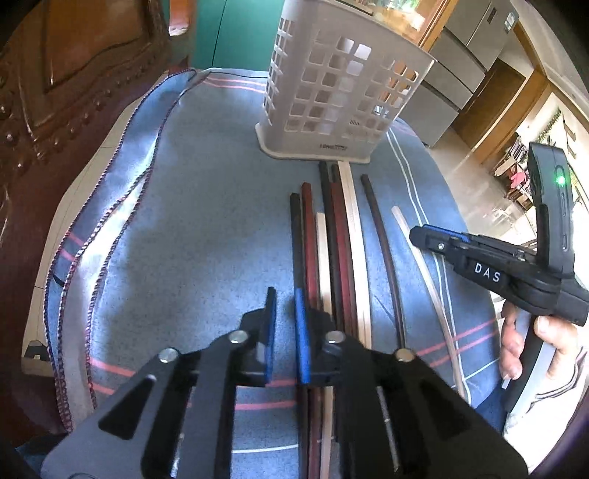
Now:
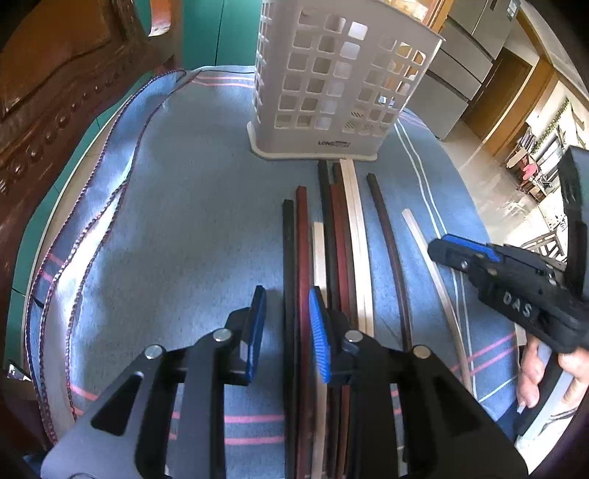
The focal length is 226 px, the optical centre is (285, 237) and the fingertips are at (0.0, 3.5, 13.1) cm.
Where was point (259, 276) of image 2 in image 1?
[273, 256]
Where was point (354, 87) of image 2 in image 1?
[355, 99]
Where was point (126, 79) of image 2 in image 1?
[150, 74]
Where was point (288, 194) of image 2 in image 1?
[294, 189]
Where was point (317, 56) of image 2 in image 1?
[326, 71]
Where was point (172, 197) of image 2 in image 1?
[193, 185]
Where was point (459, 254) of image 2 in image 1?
[437, 238]
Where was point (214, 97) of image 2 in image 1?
[225, 98]
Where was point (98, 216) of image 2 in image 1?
[123, 198]
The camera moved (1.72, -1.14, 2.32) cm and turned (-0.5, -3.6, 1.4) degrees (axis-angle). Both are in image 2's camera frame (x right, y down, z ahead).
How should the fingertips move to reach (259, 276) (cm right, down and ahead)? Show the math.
In image 1: (273, 256)
Lens distortion: small
Without the rotation = (273, 256) rotated by (0.5, 3.6, -1.4) degrees = (288, 254)
Parallax in x = 288 - 259 = 29 px
Pixels from centre = 288 - 285 = 3 px
Depth = (focal length * move right - pixels from centre * move ahead) / parallax = (226 * 1.72 - 3 * 2.32) / 29 = (388.72 - 6.96) / 29 = 381.76 / 29 = 13.2 cm
Right of the camera = (x - centre x) * depth / focal length = (259 - 285) * 13.2 / 226 = -1.5 cm
Down from the camera = (y - centre y) * depth / focal length = (276 - 237) * 13.2 / 226 = 2.3 cm
From the fingertips = (right, down, depth) - fingertips = (-1.5, 2.3, 13.2) - (0.0, 3.5, 13.1) = (-1.5, -1.2, 0.1) cm
Between the fingers? maybe
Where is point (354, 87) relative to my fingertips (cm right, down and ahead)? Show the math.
In image 1: (355, 99)
Lens distortion: large, but it has little effect on this depth
Without the rotation = (355, 99) rotated by (0.5, 3.6, -1.4) degrees = (368, 91)
Parallax in x = 368 - 354 = 14 px
Pixels from centre = 368 - 285 = 83 px
Depth = (focal length * move right - pixels from centre * move ahead) / parallax = (226 * 1.72 - 83 * 2.32) / 14 = (388.72 - 192.56) / 14 = 196.16 / 14 = 14.0 cm
Right of the camera: about 5.3 cm
Down from the camera: about -11.5 cm
From the fingertips = (right, down, depth) - fingertips = (5.3, -11.5, 14.0) - (0.0, 3.5, 13.1) = (5.3, -15.0, 0.9) cm
Between the fingers? no
